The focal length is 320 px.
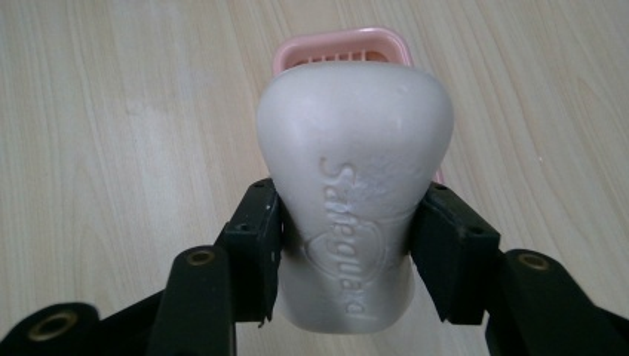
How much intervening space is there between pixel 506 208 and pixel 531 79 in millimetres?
97

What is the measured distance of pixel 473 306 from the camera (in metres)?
0.07

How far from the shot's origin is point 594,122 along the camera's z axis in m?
0.22

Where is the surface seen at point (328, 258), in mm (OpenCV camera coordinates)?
(4, 21, 87)

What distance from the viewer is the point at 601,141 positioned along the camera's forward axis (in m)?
0.22

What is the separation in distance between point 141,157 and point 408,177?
0.614ft

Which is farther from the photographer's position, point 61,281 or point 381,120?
point 61,281

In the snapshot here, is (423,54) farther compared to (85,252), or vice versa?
(423,54)

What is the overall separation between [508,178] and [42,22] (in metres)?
0.34

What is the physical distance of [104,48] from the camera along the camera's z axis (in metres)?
0.22

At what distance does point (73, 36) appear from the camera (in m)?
0.22

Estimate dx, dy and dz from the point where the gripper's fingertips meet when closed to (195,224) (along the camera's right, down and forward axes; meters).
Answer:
(-0.083, 0.021, 0.090)

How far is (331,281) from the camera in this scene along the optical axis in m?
0.09

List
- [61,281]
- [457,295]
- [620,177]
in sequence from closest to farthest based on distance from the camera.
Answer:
[457,295]
[61,281]
[620,177]

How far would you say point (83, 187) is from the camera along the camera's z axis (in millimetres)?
203

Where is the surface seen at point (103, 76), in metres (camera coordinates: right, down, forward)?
(-0.144, -0.070, 0.218)

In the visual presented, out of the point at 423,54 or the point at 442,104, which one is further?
the point at 423,54

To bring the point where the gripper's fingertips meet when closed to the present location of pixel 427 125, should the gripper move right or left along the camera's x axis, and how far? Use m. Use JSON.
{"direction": "right", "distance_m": 0.019}

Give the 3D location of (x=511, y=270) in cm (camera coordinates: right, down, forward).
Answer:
(4.0, 1.9, 6.5)

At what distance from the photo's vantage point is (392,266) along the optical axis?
89 mm

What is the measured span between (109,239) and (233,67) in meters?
0.14

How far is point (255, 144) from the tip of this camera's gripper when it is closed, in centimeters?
11.5

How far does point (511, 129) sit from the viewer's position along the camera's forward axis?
221 mm

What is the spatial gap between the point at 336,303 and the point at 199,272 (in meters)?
0.04

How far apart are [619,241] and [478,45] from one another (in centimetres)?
16.1

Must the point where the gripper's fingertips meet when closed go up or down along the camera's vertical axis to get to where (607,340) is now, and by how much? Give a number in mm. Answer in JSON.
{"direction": "down", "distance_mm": 16}

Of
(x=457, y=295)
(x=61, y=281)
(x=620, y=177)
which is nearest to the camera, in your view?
(x=457, y=295)
